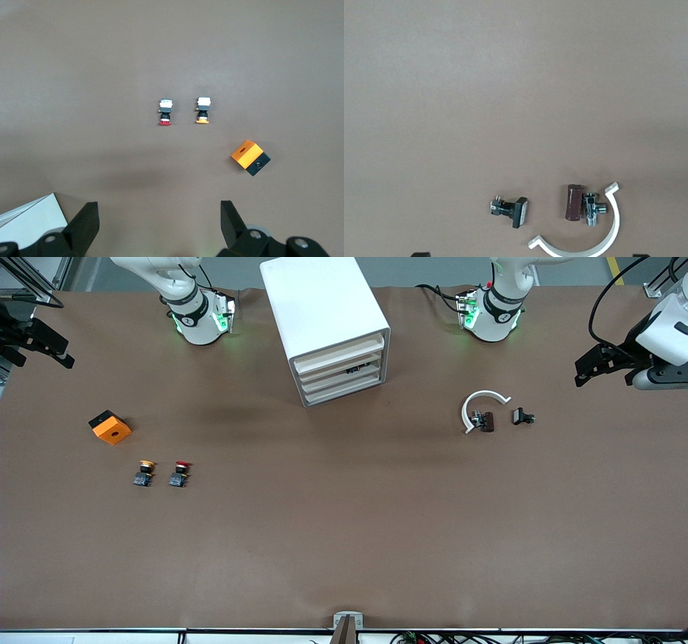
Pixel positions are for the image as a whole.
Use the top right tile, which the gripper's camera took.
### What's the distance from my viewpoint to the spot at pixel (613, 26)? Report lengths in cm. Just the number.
56.5

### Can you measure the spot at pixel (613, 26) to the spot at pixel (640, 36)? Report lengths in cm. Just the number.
4.7

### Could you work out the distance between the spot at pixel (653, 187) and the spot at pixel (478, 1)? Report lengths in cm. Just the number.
44.7

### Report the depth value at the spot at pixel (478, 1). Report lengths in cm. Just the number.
59.2

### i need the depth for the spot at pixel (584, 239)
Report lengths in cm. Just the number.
62.1

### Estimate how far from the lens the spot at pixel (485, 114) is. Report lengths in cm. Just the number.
61.7

